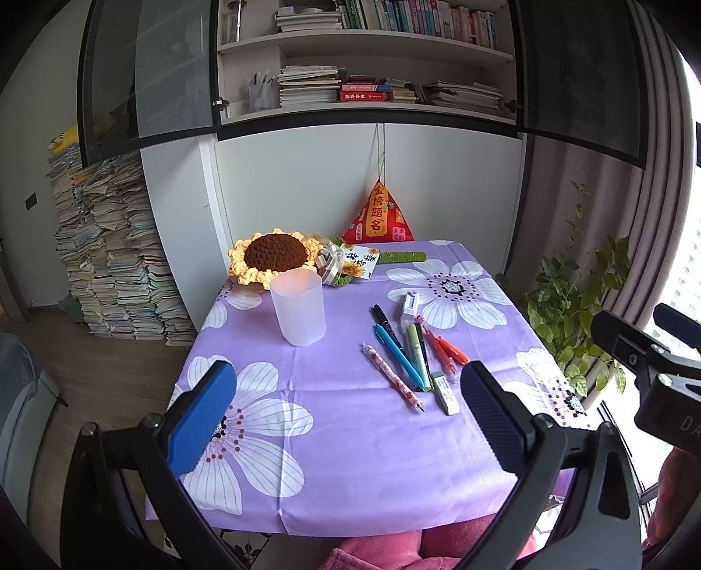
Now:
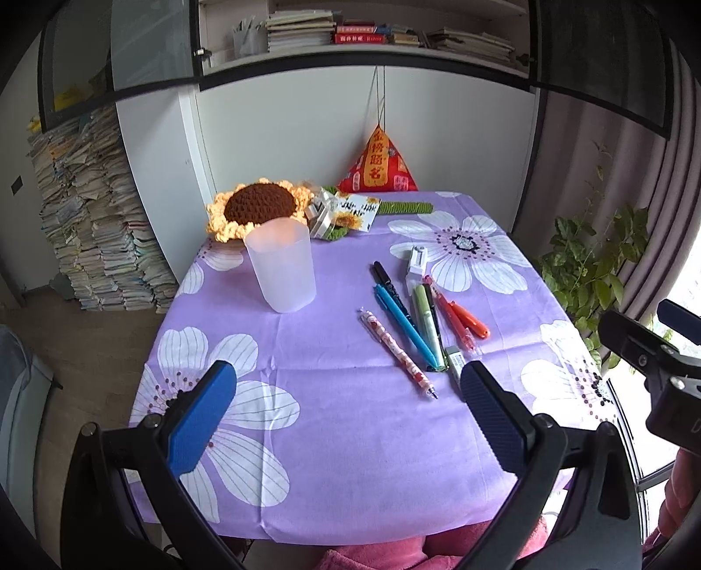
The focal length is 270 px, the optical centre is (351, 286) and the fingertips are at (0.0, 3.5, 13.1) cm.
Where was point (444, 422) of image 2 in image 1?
[431, 430]
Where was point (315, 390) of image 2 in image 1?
[326, 406]
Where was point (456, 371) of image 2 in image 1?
[440, 391]
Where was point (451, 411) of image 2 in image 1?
[436, 422]
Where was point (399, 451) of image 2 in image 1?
[395, 453]
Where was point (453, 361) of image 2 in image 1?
[438, 384]
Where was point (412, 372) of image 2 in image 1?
[404, 392]
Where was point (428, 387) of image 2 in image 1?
[417, 403]
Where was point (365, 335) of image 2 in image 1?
[366, 364]
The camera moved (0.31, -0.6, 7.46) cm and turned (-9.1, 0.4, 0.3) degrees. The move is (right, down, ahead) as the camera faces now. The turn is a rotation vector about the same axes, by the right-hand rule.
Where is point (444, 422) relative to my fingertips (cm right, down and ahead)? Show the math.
In image 1: (431, 430)
Lens distortion: too large to triangulate
Depth ≈ 22.0 cm
Right of the camera ≈ 8.7 cm
Down from the camera ≈ 12.8 cm
From the fingertips = (right, down, depth) - fingertips = (8.7, 12.8, 22.0) - (0.0, 3.5, 13.1) = (8.7, 9.3, 8.9) cm
Between the fingers? no
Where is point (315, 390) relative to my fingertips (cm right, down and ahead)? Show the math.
In image 1: (326, 406)
Lens distortion: too large to triangulate
Depth ≈ 25.2 cm
Right of the camera ≈ -3.6 cm
Down from the camera ≈ 10.3 cm
From the fingertips = (right, down, depth) - fingertips = (-3.6, 10.3, 25.2) - (0.0, 3.5, 13.1) = (-3.6, 6.8, 12.1) cm
Between the fingers? no
